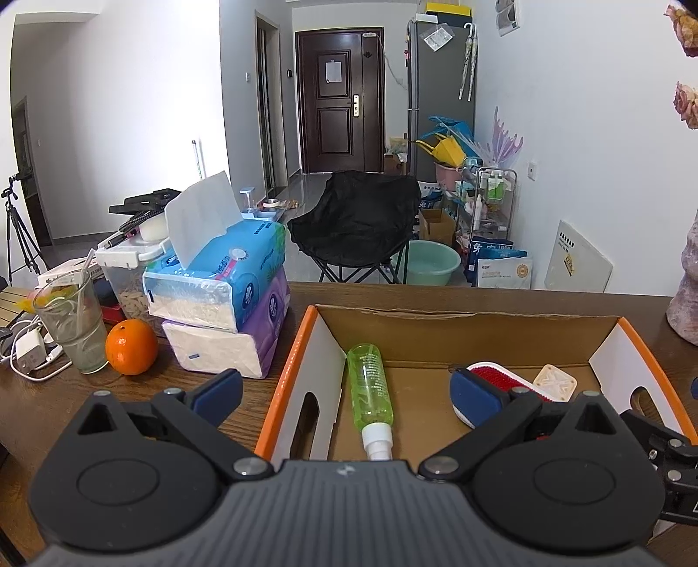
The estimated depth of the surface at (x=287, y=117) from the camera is 362.9 centimeters.
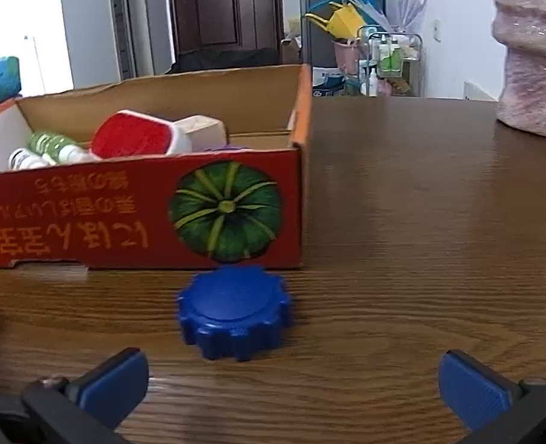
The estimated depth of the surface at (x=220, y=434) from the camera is 15.7 centimeters.
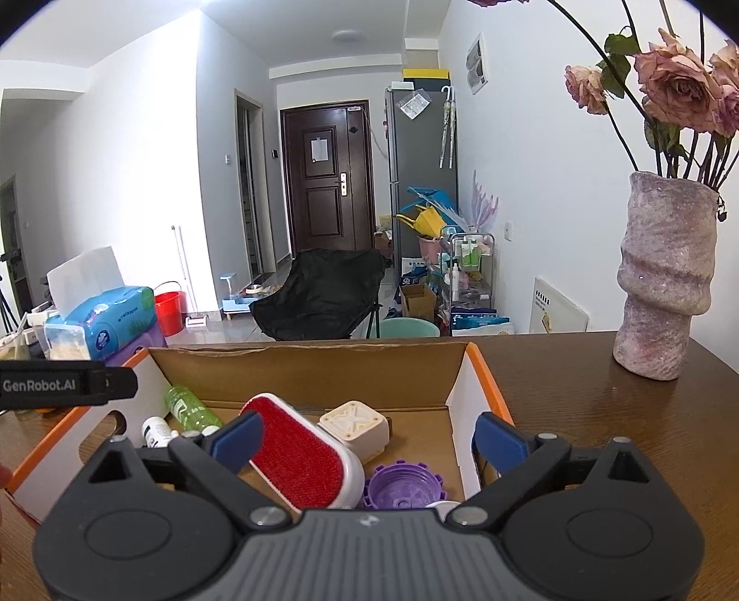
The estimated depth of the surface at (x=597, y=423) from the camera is 27.0 centimeters.
